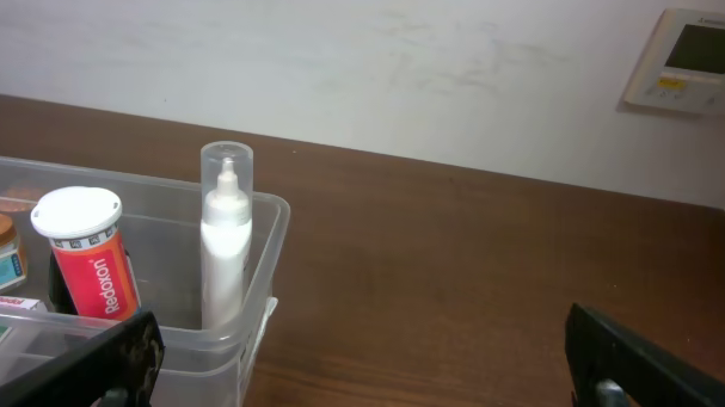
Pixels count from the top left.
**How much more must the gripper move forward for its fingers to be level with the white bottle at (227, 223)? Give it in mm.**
about 133 millimetres

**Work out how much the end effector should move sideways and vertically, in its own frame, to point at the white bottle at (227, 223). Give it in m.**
0.073 metres to the left, 0.044 metres down

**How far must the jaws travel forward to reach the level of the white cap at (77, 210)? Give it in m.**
about 0.087 metres

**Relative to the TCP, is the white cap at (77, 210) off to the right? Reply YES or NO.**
NO

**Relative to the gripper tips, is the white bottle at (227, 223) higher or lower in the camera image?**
higher

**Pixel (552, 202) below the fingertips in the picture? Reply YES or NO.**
NO

